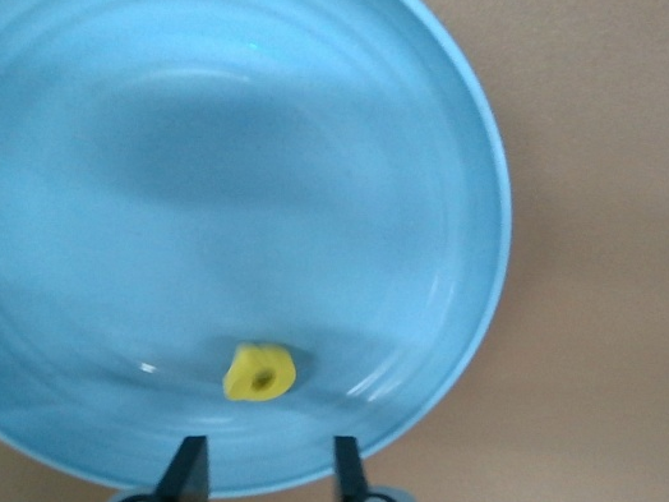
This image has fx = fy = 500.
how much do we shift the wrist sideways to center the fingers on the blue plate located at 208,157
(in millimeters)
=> Left by 20 millimeters
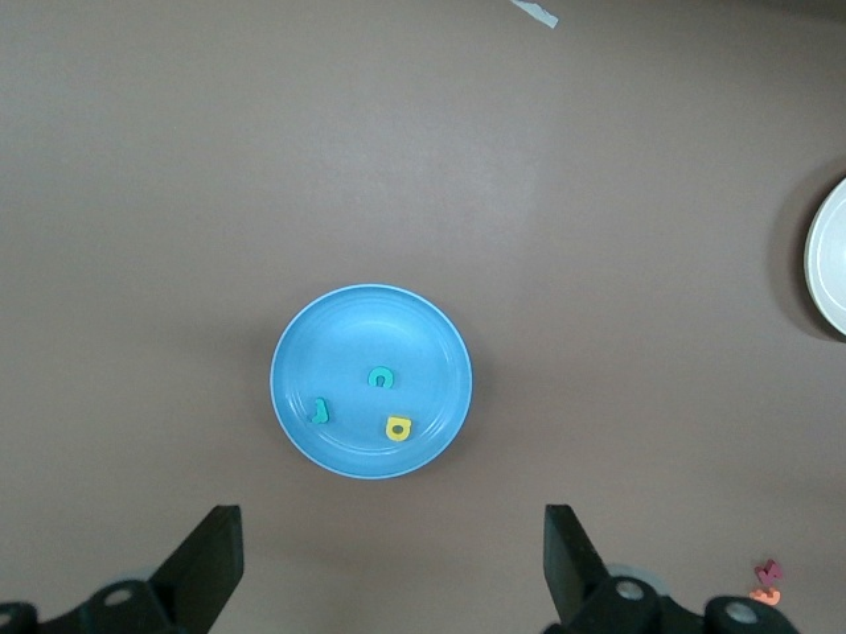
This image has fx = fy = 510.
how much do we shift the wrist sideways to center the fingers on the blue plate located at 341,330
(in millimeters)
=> Left by 77 millimeters
